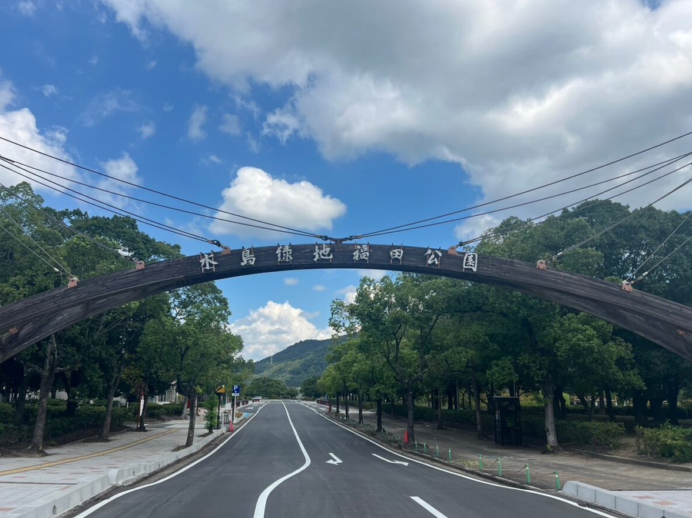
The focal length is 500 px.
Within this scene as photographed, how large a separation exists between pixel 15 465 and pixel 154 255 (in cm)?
2776

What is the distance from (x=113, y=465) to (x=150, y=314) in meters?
12.9

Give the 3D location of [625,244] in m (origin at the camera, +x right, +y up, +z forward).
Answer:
(17.63, 0.88, 32.26)

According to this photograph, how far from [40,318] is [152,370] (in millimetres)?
16542

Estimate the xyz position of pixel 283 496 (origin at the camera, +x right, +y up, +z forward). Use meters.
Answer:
(-1.51, -5.74, 12.03)

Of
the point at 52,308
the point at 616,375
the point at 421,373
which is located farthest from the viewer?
the point at 421,373

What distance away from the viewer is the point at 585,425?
25293mm

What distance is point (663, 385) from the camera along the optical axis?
31.4 metres

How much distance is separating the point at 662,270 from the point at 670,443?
13946 millimetres

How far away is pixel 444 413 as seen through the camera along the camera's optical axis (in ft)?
152

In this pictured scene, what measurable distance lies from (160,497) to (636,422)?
33.0 metres

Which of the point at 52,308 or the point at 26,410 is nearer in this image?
the point at 52,308

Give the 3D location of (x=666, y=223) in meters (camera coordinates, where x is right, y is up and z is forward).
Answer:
(19.82, 2.21, 31.67)

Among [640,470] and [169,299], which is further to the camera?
[169,299]

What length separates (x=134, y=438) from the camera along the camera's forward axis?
31228mm

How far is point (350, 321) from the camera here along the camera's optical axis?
30787 mm

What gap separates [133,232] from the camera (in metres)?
44.2

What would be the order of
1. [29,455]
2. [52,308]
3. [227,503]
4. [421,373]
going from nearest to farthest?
[227,503], [52,308], [29,455], [421,373]

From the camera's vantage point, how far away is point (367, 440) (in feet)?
109

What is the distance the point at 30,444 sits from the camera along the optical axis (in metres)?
22.3

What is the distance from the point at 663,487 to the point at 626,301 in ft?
18.6

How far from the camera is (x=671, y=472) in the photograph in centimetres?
1845

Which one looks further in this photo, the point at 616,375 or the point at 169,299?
the point at 169,299
